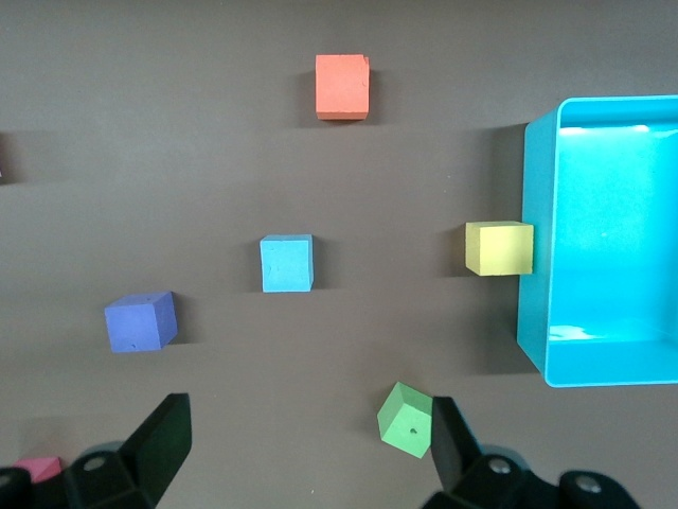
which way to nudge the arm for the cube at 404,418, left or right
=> Right.
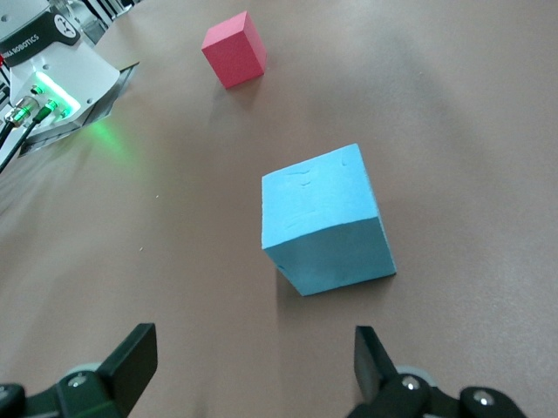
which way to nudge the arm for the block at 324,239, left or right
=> Right.
